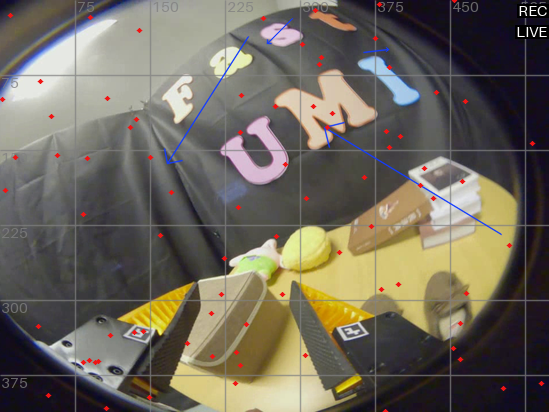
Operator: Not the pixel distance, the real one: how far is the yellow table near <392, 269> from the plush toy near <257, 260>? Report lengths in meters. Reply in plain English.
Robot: approx 0.416 metres
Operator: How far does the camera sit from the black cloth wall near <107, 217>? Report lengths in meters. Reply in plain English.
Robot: The camera is 0.642 metres from the black cloth wall near <107, 217>.
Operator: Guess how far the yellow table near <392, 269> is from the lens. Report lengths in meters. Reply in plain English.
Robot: Estimated at 0.365 metres.
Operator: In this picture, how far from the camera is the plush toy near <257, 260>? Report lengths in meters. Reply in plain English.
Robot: Approximately 0.597 metres.
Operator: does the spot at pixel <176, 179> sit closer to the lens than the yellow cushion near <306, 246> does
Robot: No.
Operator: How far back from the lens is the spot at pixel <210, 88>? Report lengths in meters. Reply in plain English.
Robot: The depth is 0.798 metres.
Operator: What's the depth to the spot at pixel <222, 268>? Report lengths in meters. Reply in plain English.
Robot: Around 0.971 metres.
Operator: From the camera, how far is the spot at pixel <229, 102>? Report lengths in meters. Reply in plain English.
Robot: Estimated at 0.804 metres.
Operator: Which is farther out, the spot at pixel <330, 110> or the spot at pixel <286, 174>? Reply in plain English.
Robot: That's the spot at pixel <286, 174>.
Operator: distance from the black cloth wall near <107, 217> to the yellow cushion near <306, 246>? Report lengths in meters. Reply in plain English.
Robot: About 0.909 metres.
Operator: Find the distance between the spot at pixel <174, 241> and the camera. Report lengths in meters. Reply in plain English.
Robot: About 0.872 metres.
